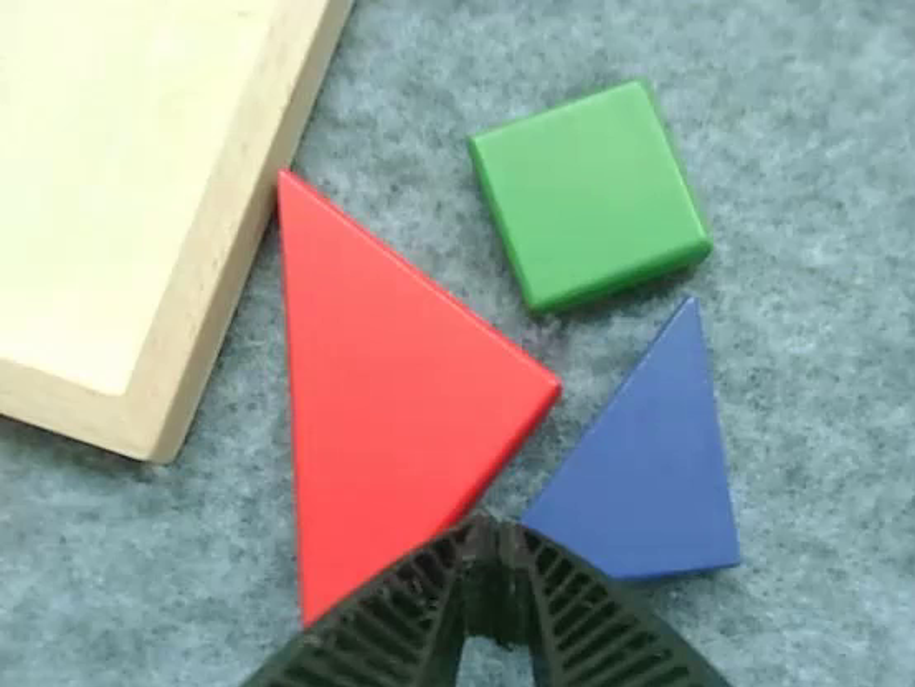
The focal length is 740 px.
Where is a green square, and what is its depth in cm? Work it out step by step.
Position in the image: (587, 194)
Opposite edges: (556, 108), (624, 289)
Span in pixels = √((624 − 556)² + (289 − 108)²) = 193 px
Real span ≈ 3.5 cm
Distance from the camera = focal length × real span / span in pixels = 740 × 3.5 / 193 = 13.4 cm
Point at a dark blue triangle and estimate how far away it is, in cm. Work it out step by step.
Position in the image: (648, 454)
Opposite edges: (605, 408), (733, 505)
Span in pixels = √((733 − 605)² + (505 − 408)²) = 161 px
Real span ≈ 2.7 cm
Distance from the camera = focal length × real span / span in pixels = 740 × 2.7 / 161 = 12.4 cm
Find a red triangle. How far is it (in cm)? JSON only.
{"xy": [384, 398], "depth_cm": 13.0}
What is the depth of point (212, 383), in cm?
14.2
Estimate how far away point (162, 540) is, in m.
0.138
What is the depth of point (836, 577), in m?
0.130
